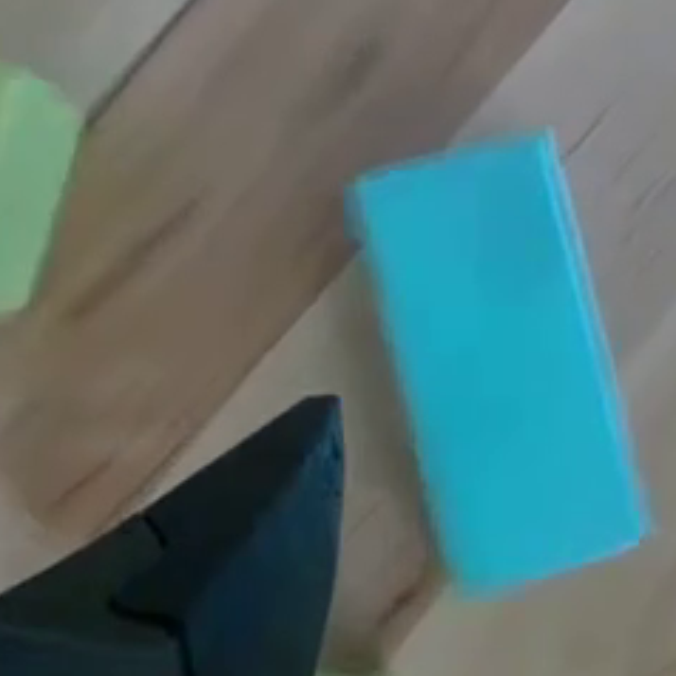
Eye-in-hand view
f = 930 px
The physical width of the teal block @ <464, 214> comes out to thirty millimetres.
The teal block @ <464, 214> is at a depth of one hundred twenty-nine millimetres.
The span of the teal block @ <464, 214> along its longest direction is sixty-one millimetres.
